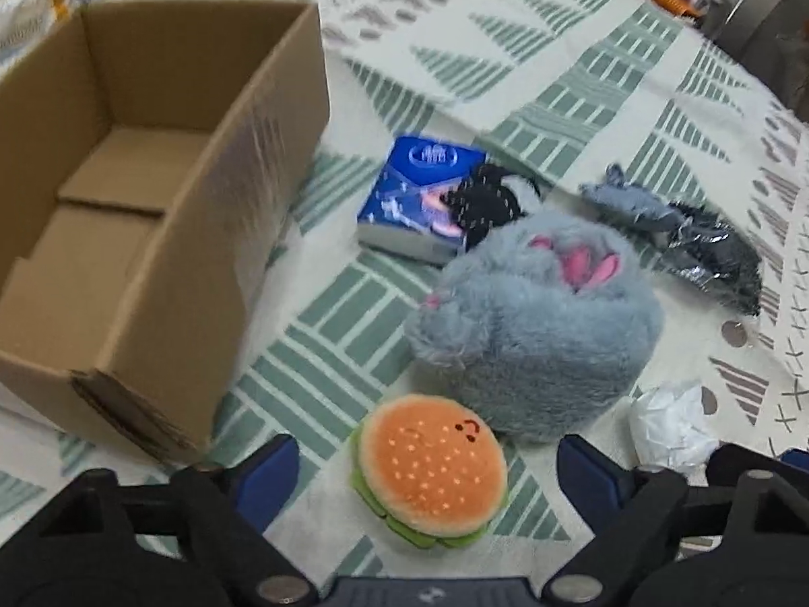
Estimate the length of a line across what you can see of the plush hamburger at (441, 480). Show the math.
Physical size ≈ 5.9 cm
Edge pixels: (375, 409), (485, 527)
Size in pixels = √((485 − 375)² + (527 − 409)²) = 161 px
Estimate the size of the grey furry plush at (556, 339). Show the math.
Physical size ≈ 8.1 cm
Edge pixels: (473, 248), (614, 403)
Size in pixels = √((614 − 473)² + (403 − 248)²) = 210 px
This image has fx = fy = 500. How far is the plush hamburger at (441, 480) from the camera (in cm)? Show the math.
Distance from the camera = focal length × physical size / size in pixels = 500 × 5.9 / 161 = 18.3 cm
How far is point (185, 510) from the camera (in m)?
0.079
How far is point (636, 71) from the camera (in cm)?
37.7
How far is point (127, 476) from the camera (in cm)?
17.0
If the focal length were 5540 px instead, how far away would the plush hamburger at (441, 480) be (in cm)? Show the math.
Distance from the camera = focal length × physical size / size in pixels = 5540 × 5.9 / 161 = 203.0 cm
